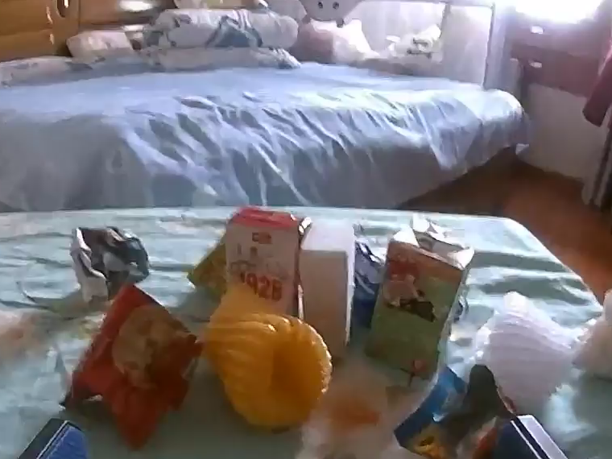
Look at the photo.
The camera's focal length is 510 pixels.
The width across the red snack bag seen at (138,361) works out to 6.2 cm.
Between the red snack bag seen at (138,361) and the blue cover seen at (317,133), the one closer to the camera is the red snack bag.
